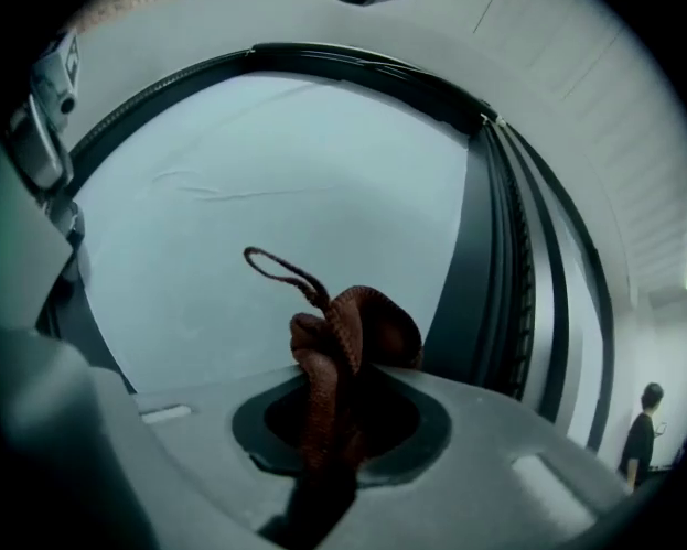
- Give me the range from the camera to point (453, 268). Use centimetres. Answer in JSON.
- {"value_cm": 15.4}
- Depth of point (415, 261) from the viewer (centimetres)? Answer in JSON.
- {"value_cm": 15.2}
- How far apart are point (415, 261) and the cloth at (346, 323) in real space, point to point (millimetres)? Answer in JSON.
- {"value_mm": 101}
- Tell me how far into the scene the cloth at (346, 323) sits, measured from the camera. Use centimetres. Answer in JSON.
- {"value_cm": 8.7}
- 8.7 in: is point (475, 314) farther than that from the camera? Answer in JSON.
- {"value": false}
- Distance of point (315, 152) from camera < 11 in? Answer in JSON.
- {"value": true}
